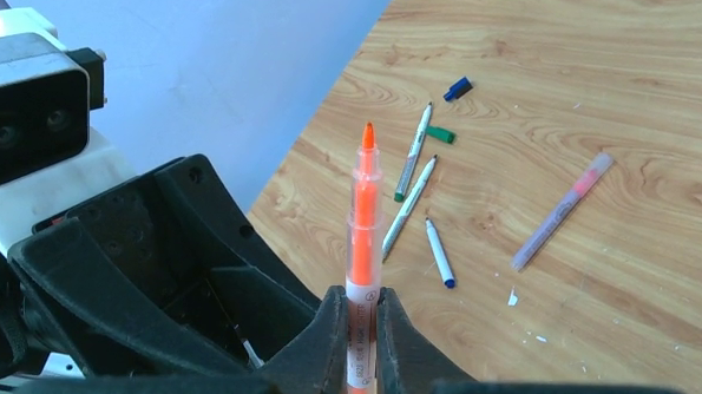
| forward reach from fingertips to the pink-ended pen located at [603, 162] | 21 cm |
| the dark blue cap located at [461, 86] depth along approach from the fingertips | 38 cm |
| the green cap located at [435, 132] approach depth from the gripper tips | 34 cm |
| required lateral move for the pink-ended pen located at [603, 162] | Right |
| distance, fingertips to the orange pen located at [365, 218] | 4 cm |
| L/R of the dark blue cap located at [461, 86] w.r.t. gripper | Right |
